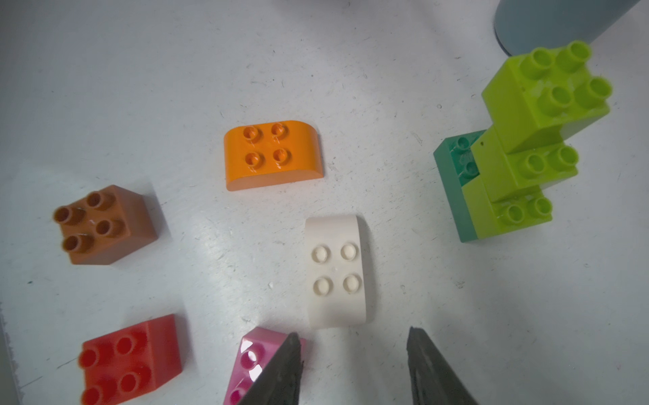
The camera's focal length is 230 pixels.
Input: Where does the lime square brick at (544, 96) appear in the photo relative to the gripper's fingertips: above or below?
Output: above
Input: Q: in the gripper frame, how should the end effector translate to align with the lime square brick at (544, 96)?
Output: right 7.3 centimetres, up 8.5 centimetres
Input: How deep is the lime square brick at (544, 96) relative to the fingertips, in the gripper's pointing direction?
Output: 3.2 centimetres
